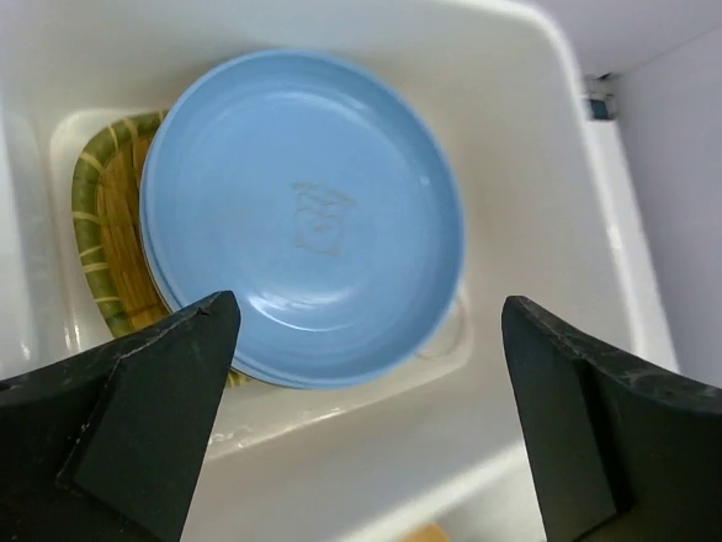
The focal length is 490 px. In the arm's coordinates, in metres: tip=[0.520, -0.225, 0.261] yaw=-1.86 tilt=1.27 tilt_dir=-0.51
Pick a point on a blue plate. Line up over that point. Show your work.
Blue plate: pixel (300, 194)
Going straight down, the gripper lands at: (245, 343)
Error right in the image ≈ 0.027 m
Error up in the image ≈ 0.089 m
Image right, in the arm's axes = (cos(yaw), sin(yaw)) = (cos(-1.86), sin(-1.86)) = (-0.285, -0.958)
Image up, in the arm's axes = (-sin(yaw), cos(yaw)) = (0.958, -0.285)
Move = error right × image right + error up × image up = 0.027 × (-0.285, -0.958) + 0.089 × (0.958, -0.285) = (0.078, -0.051) m
Goal = tip + move = (0.520, -0.225) + (0.078, -0.051) = (0.598, -0.276) m
Distance to move = √(0.078² + (-0.051)²) = 0.093 m
Lined up already (within 0.02 m)? 0.093 ≥ 0.02, so no
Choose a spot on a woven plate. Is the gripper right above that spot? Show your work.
Woven plate: pixel (107, 171)
Going straight down, the gripper lands at: (245, 343)
Error right in the image ≈ -0.072 m
Error up in the image ≈ 0.084 m
Image right, in the arm's axes = (cos(yaw), sin(yaw)) = (cos(-1.86), sin(-1.86)) = (-0.285, -0.958)
Image up, in the arm's axes = (-sin(yaw), cos(yaw)) = (0.958, -0.285)
Move = error right × image right + error up × image up = -0.072 × (-0.285, -0.958) + 0.084 × (0.958, -0.285) = (0.101, 0.045) m
Goal = tip + move = (0.520, -0.225) + (0.101, 0.045) = (0.621, -0.180) m
Distance to move = √(0.101² + 0.045²) = 0.111 m
Lined up (within 0.02 m)? 0.111 ≥ 0.02, so no
